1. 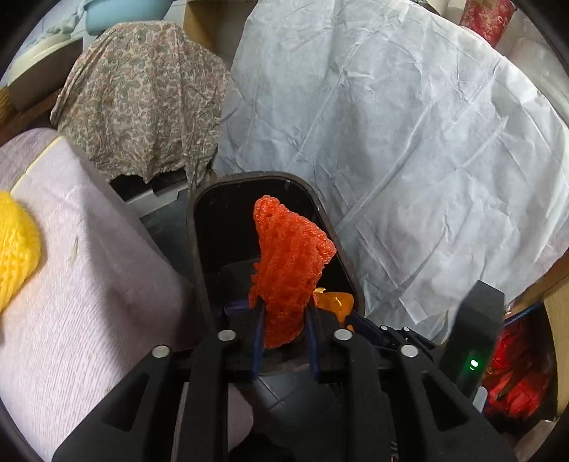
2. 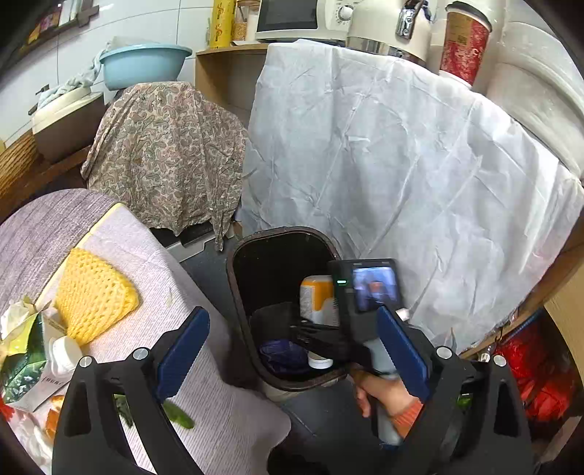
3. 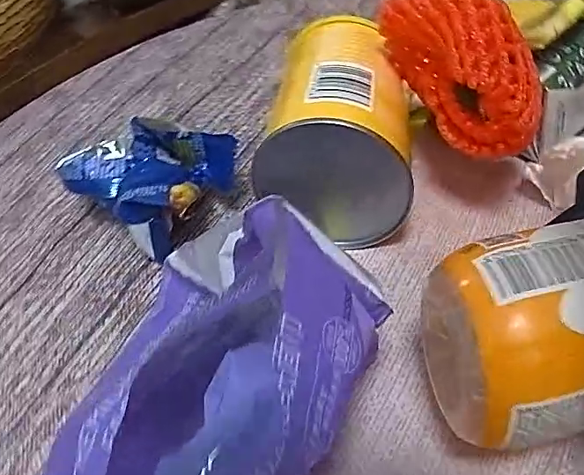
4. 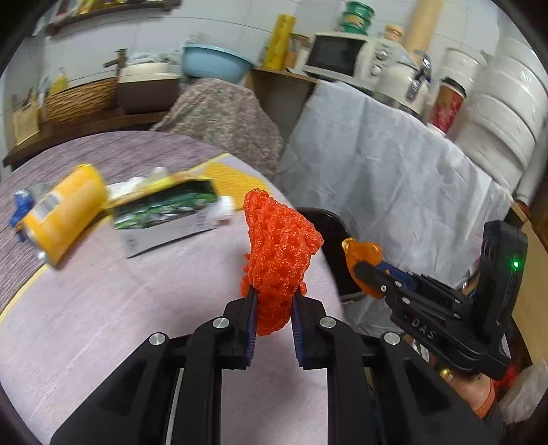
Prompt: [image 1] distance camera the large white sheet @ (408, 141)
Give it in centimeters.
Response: Approximately 23.0 centimeters.

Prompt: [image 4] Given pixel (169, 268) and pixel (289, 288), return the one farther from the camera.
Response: Pixel (169, 268).

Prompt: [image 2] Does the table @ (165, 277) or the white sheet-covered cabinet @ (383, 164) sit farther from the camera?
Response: The white sheet-covered cabinet.

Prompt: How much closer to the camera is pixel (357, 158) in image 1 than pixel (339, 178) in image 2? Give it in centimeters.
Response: 11.5 centimeters.

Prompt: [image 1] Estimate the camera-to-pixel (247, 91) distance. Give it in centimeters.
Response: Approximately 41.0 centimeters.

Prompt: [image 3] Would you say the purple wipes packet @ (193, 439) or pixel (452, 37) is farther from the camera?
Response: Pixel (452, 37).

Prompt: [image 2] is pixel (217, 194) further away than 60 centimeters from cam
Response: Yes.

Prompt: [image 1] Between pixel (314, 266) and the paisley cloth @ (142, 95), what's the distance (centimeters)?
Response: Approximately 67.1 centimeters.

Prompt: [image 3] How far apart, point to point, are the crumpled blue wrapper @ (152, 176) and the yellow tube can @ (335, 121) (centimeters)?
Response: Approximately 9.7 centimeters.

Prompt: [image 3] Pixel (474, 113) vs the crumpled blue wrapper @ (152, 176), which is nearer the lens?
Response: Pixel (474, 113).

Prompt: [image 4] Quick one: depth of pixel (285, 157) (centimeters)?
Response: Approximately 83.2 centimeters.

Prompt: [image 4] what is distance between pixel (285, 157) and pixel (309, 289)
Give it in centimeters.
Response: Approximately 71.0 centimeters.

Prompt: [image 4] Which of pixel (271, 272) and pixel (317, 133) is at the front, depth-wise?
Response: Pixel (271, 272).

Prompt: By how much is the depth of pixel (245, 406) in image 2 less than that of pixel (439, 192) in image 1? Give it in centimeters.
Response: 8.2 centimeters.

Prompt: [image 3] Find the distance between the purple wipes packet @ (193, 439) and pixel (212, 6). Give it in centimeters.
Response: Approximately 78.6 centimeters.

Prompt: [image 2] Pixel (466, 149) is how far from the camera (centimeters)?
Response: Approximately 22.6 centimeters.

